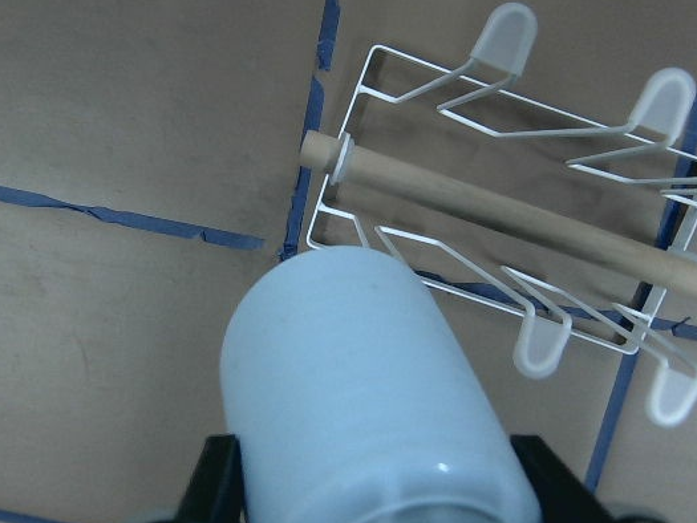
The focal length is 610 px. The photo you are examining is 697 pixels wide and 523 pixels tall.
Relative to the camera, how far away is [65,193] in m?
0.45

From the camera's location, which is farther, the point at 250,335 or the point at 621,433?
the point at 621,433

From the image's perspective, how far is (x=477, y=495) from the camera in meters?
0.11

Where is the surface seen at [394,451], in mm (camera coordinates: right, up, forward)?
(8, -34, 110)

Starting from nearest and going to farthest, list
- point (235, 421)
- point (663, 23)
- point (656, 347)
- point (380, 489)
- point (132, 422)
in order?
point (380, 489) → point (235, 421) → point (663, 23) → point (656, 347) → point (132, 422)

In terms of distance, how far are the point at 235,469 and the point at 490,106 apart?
340 mm

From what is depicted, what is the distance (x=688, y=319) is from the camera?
443 millimetres

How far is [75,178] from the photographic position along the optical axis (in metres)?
0.45

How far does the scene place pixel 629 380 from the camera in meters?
0.46

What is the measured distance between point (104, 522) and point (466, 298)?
35.3cm

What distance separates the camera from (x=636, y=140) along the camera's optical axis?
41.8cm

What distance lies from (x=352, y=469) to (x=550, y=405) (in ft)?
1.30

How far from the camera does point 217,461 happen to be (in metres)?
0.14

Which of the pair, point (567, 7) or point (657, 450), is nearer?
point (567, 7)

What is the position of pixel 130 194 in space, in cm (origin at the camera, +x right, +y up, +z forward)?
(-16.1, 5.0, 44.9)

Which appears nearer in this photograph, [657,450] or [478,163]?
[478,163]

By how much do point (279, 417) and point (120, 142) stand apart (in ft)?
1.21

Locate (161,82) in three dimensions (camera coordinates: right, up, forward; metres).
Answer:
(-0.134, 0.128, 0.430)

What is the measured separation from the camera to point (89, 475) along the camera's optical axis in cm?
50.5

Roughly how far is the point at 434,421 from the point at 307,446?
2.4 cm

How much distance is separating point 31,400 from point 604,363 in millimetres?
446

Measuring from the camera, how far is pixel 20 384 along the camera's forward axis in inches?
19.28

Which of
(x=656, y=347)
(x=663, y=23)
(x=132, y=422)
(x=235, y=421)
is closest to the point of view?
(x=235, y=421)
